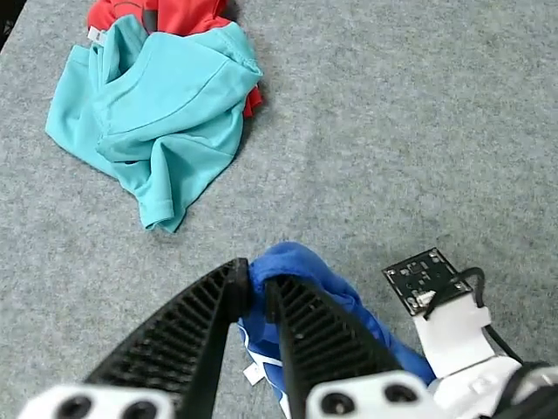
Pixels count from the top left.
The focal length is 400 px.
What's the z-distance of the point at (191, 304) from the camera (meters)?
Relative to the camera, the point at (191, 304) sits at a depth of 0.108 m.
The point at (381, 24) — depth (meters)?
The point at (381, 24) has a depth from the camera of 0.422 m.
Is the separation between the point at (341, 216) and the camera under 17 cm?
no
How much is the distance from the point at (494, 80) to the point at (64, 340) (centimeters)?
The vector from the point at (494, 80) to the point at (64, 340) has a length of 47.5 cm.
